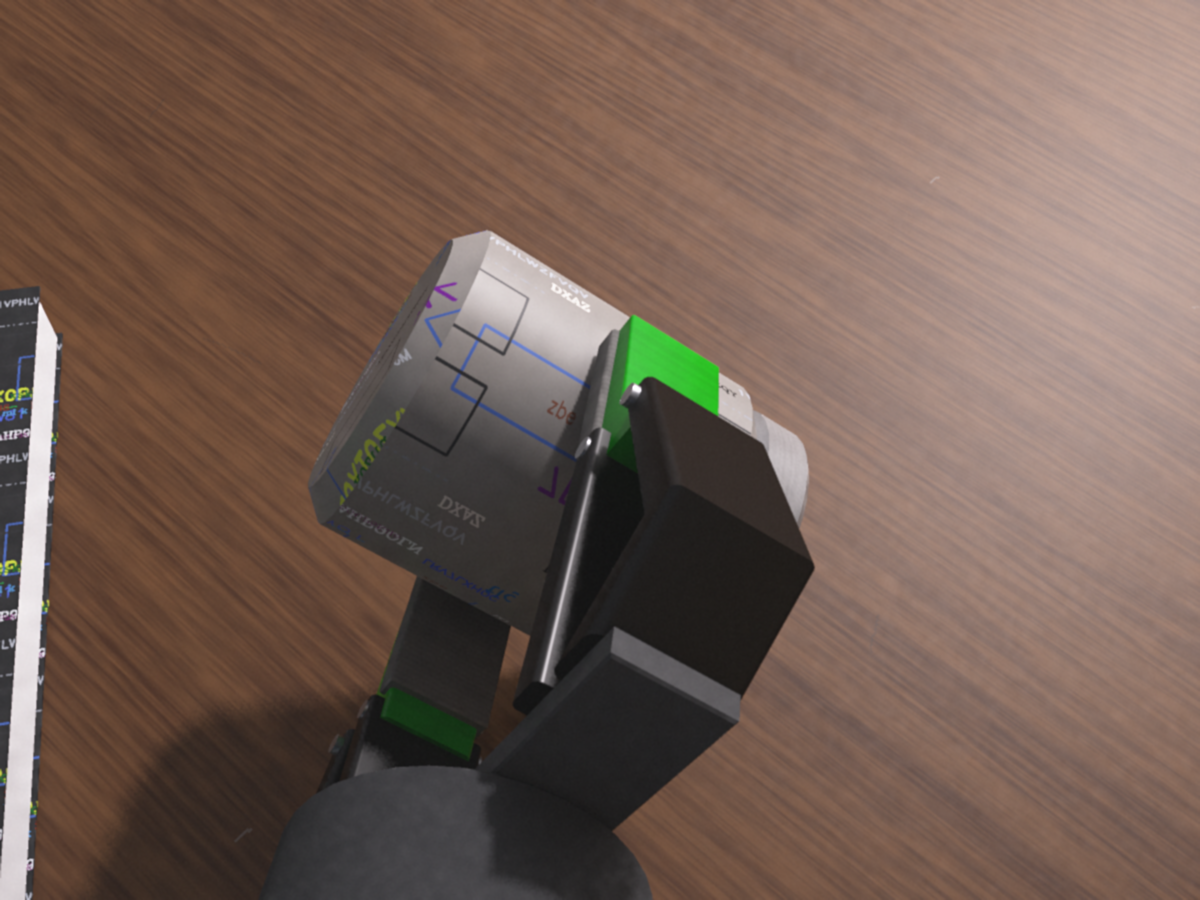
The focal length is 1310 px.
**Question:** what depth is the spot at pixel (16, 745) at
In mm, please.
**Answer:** Approx. 334 mm.

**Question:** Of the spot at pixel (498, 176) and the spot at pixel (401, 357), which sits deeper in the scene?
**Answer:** The spot at pixel (498, 176).

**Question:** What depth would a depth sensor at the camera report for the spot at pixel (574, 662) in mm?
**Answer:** Approx. 193 mm.

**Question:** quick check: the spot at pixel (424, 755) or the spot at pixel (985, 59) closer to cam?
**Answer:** The spot at pixel (424, 755).

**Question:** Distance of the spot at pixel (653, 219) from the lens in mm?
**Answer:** Approx. 465 mm.

